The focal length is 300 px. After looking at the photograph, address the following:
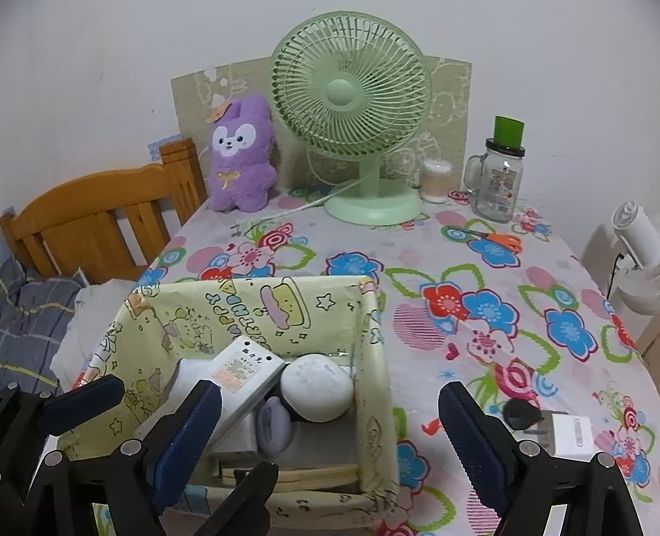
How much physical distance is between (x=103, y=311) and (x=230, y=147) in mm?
375

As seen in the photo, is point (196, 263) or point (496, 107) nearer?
point (196, 263)

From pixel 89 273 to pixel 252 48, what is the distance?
0.787 m

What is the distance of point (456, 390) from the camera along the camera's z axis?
98mm

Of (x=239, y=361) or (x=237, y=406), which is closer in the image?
(x=237, y=406)

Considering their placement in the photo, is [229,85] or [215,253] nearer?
[215,253]

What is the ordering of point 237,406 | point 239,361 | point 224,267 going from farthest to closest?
point 224,267, point 239,361, point 237,406

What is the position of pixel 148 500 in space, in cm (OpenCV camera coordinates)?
(-4.5, 5.5, 4.8)

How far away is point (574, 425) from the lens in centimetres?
16.2

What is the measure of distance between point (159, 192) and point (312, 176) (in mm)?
343

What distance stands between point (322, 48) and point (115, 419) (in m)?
0.426

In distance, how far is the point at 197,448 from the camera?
8.1 centimetres

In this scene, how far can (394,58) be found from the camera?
291 mm

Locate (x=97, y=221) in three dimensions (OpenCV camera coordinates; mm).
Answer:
(-619, -146, 632)

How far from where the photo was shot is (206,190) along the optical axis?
0.629 metres

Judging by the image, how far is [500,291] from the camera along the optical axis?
33.3 cm

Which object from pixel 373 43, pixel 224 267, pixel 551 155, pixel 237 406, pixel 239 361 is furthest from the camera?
pixel 551 155

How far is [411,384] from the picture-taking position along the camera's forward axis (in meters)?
0.242

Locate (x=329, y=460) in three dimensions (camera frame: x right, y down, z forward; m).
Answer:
(0.000, 0.137, 0.185)

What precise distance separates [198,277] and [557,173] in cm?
75.6

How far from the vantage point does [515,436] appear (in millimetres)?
187

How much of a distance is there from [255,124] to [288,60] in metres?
0.183

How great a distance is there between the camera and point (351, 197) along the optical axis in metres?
0.510
